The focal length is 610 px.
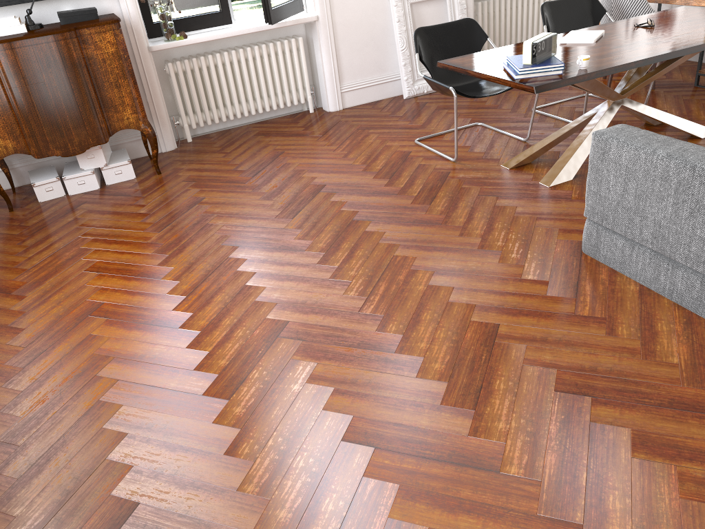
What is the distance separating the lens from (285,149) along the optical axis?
524 centimetres

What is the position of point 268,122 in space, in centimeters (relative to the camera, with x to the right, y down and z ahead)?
(-83, -153, 602)

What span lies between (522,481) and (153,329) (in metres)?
1.91

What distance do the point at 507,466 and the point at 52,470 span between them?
5.47 feet

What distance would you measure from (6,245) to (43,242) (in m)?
0.27

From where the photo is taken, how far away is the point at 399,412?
7.67 feet

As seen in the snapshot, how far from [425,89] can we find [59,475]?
508cm

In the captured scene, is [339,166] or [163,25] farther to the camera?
[163,25]

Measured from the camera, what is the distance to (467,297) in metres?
2.96

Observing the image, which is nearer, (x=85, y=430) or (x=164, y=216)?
(x=85, y=430)

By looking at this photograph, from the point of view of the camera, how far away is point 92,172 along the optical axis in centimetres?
486

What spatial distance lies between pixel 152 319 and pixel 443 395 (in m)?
1.59

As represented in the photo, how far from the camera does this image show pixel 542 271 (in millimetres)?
3085

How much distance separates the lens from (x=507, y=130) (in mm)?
4991

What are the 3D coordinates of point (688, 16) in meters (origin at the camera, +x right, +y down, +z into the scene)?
(2.41, -1.88, 4.38)

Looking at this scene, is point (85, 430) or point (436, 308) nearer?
point (85, 430)

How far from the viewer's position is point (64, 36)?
4.31 metres

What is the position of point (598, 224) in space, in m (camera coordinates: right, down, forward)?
(1.23, -0.26, 3.04)

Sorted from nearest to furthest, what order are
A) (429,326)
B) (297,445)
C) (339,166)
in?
1. (297,445)
2. (429,326)
3. (339,166)

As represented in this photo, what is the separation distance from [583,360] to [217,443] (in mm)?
1484

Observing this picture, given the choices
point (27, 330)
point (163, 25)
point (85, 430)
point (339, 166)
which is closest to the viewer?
point (85, 430)

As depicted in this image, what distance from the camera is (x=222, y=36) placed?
5367 mm

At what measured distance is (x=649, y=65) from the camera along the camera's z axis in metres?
4.27
